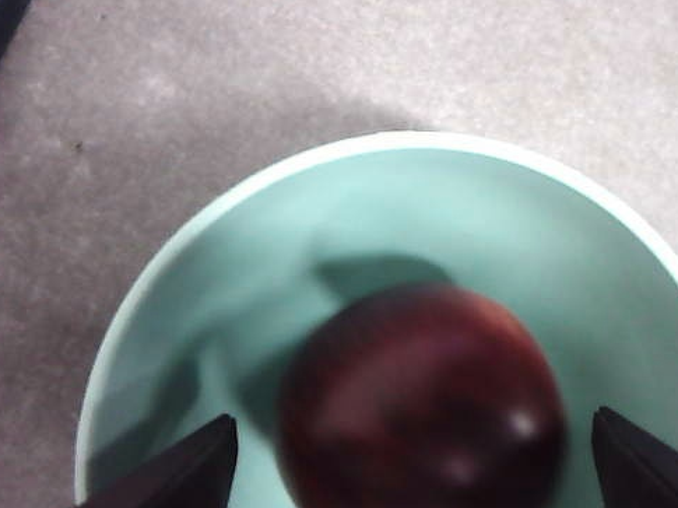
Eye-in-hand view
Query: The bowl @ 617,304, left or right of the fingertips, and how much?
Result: Right 0.043 m.
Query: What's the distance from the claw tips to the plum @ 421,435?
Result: 0.012 m.
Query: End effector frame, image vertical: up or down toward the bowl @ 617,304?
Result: Up.
